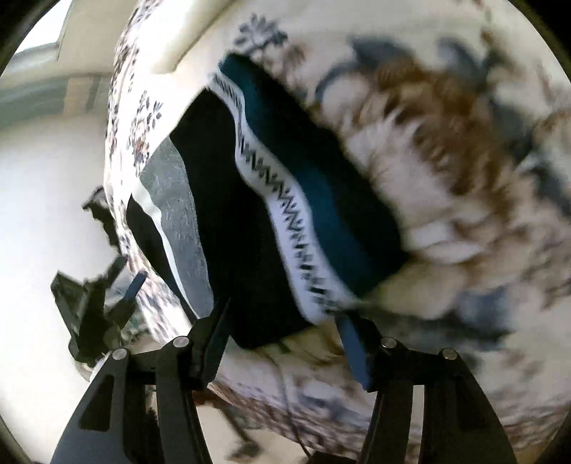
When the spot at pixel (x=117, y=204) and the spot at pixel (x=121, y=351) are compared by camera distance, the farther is the spot at pixel (x=117, y=204).
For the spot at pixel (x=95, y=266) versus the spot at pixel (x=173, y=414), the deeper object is the spot at pixel (x=95, y=266).
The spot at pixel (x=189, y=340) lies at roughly 0.077 m from the camera.
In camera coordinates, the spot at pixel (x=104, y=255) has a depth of 1.262 m.
